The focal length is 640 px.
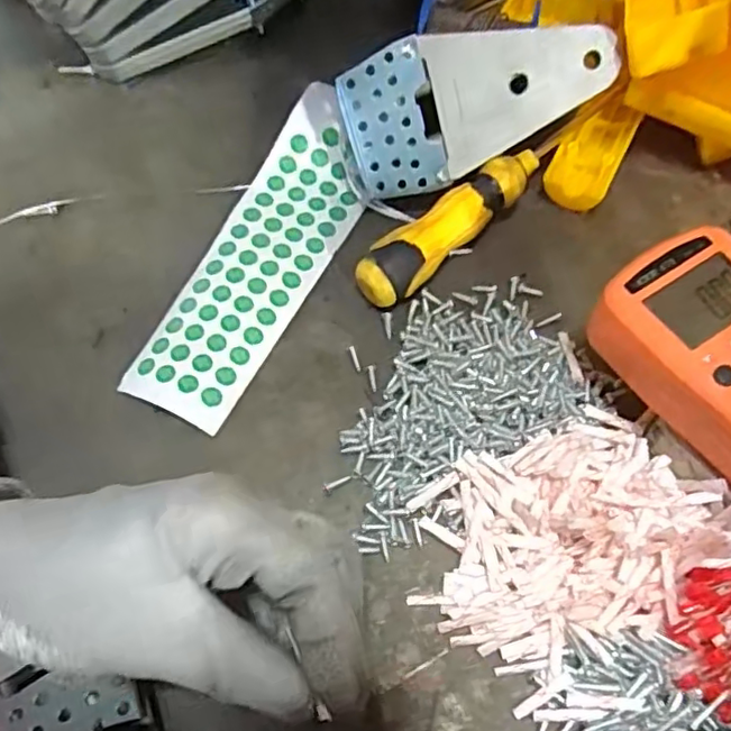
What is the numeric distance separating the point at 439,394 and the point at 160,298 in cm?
15.7

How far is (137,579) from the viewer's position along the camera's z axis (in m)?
0.186

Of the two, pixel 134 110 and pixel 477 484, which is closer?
pixel 477 484

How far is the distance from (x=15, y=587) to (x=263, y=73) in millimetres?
358

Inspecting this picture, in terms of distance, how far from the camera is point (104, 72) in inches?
17.15

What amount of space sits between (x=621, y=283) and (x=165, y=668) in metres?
0.223

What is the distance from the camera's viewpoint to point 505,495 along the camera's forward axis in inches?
11.00

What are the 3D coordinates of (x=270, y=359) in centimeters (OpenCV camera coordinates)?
(-4.8, 0.0, 33.1)

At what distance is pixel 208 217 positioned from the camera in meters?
0.374

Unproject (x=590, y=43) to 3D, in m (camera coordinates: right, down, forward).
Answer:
(0.110, -0.153, 0.339)

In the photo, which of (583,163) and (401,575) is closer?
(401,575)

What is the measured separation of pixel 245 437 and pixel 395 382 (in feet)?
0.256

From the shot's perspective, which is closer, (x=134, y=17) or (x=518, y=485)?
(x=518, y=485)

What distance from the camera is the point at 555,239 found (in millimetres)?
367

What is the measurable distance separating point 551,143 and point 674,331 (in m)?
0.158

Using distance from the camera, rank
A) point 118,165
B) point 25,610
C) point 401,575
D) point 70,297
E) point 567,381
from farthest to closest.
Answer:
point 118,165 > point 70,297 > point 567,381 > point 401,575 > point 25,610

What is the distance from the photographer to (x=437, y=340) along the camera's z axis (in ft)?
1.080

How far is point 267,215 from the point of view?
1.225 feet

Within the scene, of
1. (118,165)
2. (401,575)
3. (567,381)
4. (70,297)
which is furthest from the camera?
(118,165)

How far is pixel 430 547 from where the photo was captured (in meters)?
0.277

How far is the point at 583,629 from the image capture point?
0.246 meters

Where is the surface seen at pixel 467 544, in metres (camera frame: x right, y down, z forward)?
(0.045, 0.079, 0.273)

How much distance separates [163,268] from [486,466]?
202 millimetres
